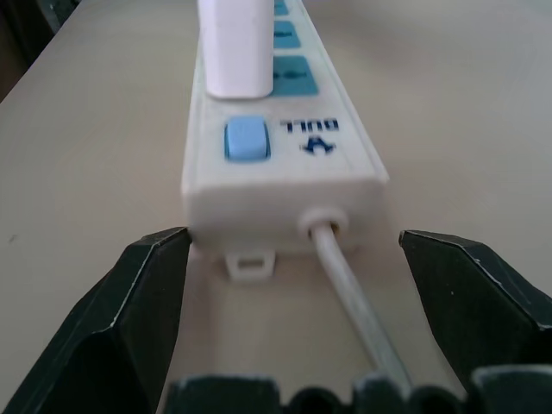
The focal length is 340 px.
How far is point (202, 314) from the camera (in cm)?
10.7
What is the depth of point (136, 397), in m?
0.06
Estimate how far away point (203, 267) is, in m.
0.12
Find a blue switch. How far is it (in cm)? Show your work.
Location: (247, 139)
Edge pixels: (224, 140), (267, 137)
Apparent span = sqrt((267 - 224)^2 + (140 - 137)^2) = 43 px
True span: about 1.2 cm
Distance = focal length * true span / apparent span = 340 * 1.2 / 43 = 9.5 cm
